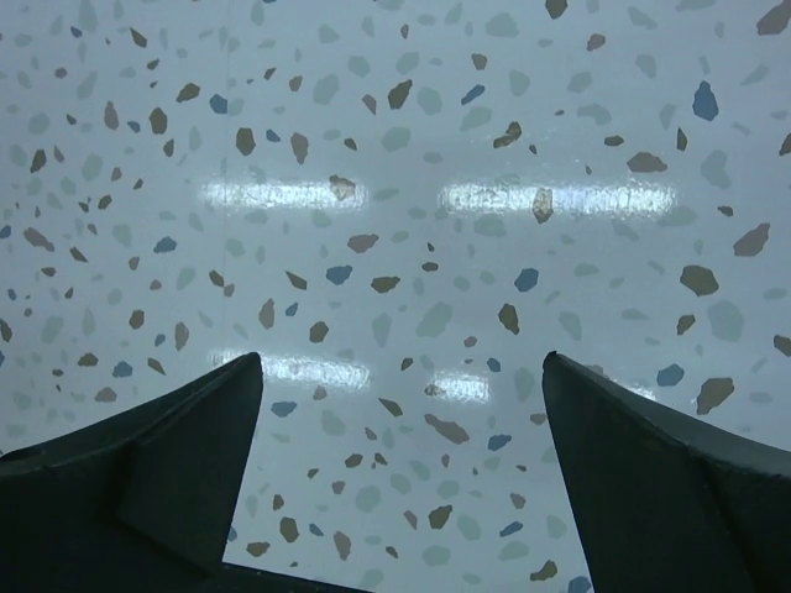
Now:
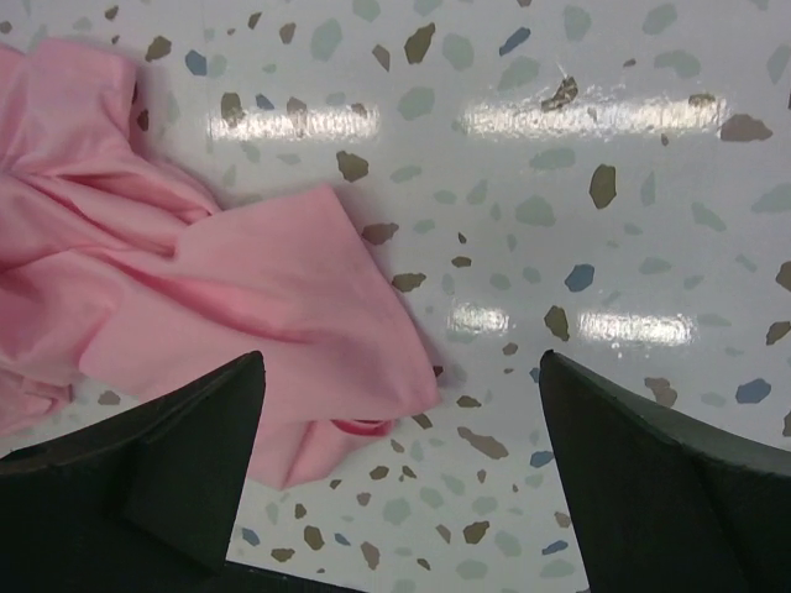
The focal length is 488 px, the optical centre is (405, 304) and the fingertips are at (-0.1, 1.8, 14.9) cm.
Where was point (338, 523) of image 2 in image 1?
[313, 513]
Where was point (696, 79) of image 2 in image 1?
[609, 126]
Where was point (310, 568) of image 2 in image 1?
[284, 562]
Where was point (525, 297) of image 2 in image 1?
[482, 296]
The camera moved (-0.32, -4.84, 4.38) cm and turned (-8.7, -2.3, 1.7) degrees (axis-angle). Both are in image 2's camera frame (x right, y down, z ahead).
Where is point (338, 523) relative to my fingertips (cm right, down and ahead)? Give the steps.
Match in image 1: (313, 513)
Lens distortion: small
Corrected for the turn = (313, 513) rotated by (8.7, 2.3, -1.7) degrees = (342, 431)
Parallax in y = 431 − 523 = -92 px
Pixels from centre = 431 − 304 = 127 px
Depth = (focal length × move down − pixels from centre × move ahead) / parallax = (488 × (-4.84) − 127 × 4.38) / (-92) = (-2361.92 − 556.26) / (-92) = -2918.18 / (-92) = 31.7 cm
Right of the camera = (x − centre x) × depth / focal length = (338 − 405) × 31.7 / 488 = -4.4 cm
Down from the camera = (y − centre y) × depth / focal length = (523 − 304) × 31.7 / 488 = 14.2 cm
Offset = (right, down, depth) − fingertips = (-4.4, 14.2, 31.7) − (-0.1, 1.8, 14.9) = (-4.3, 12.4, 16.8) cm
Between the fingers? no
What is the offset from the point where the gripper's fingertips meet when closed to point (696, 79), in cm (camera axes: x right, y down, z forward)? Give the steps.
Match in image 1: (609, 126)
Lens distortion: small
Corrected for the turn = (609, 126) rotated by (8.7, 2.3, -1.7) degrees = (641, 25)
Parallax in x = 641 − 696 = -55 px
Pixels from centre = 641 − 405 = 236 px
Depth = (focal length × move right − pixels from centre × move ahead) / parallax = (488 × (-0.32) − 236 × 4.38) / (-55) = (-156.16 − 1033.68) / (-55) = -1189.84 / (-55) = 21.6 cm
Right of the camera ≈ 13.1 cm
Down from the camera ≈ -10.1 cm
Offset = (right, down, depth) − fingertips = (13.1, -10.1, 21.6) − (-0.1, 1.8, 14.9) = (13.2, -11.9, 6.7) cm
Between the fingers? no
